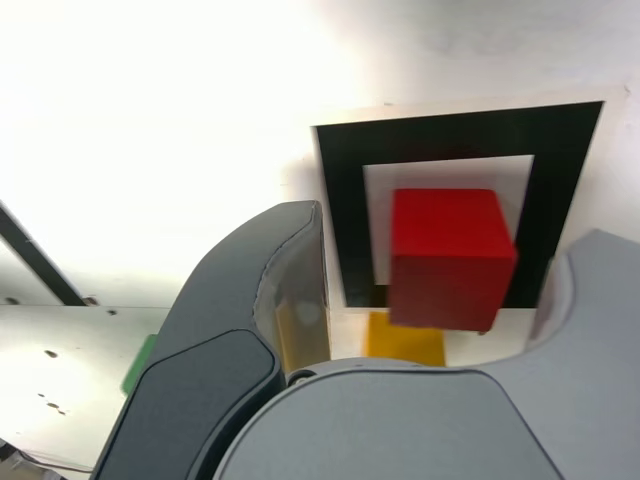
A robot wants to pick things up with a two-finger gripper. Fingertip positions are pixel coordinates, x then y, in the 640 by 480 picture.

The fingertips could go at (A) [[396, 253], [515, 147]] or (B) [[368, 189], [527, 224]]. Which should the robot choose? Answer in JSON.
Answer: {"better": "B", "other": "finger_hits_object"}

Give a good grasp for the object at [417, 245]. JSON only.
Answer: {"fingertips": [[361, 238], [518, 245]]}

